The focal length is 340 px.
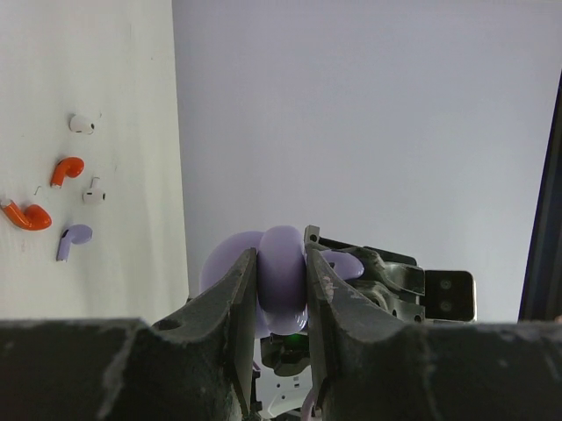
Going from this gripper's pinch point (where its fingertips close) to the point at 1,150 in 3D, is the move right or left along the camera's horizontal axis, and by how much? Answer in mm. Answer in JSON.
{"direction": "left", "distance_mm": 152}

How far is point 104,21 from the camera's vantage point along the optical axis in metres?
0.325

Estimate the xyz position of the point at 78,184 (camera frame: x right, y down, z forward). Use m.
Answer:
(-0.166, -0.020, 0.271)

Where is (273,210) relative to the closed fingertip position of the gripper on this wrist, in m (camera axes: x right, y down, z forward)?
(-0.028, -0.016, 0.658)

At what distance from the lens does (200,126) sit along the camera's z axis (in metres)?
0.747

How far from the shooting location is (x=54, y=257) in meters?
0.233

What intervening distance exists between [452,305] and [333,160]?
1.831ft

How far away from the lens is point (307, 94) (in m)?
0.761

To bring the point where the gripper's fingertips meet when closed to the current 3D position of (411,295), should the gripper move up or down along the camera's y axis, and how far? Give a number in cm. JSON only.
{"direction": "down", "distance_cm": 4.4}

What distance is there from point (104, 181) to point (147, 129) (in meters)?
0.170

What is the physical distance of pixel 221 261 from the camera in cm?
15.4

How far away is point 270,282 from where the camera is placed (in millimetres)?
136

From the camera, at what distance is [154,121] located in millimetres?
511

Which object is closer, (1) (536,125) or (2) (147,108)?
(2) (147,108)

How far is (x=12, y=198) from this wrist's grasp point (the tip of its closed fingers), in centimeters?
16.1

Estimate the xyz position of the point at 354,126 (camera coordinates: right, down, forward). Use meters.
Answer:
(0.156, -0.191, 0.788)

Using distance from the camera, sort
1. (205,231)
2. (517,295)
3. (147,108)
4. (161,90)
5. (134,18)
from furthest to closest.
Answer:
(517,295) → (205,231) → (161,90) → (147,108) → (134,18)

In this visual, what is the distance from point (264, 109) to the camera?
29.79 inches

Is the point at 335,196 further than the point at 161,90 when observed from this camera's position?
Yes

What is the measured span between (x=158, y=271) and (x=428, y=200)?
0.651 m

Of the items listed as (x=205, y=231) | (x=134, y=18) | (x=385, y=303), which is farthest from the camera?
(x=205, y=231)

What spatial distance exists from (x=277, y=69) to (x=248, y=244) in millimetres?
668

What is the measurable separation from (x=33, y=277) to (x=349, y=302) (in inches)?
8.37

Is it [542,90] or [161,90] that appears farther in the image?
[542,90]

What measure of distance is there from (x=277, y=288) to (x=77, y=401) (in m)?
0.108

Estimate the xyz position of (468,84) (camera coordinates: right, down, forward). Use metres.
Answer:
(0.430, -0.296, 0.802)

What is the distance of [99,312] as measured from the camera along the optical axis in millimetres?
304
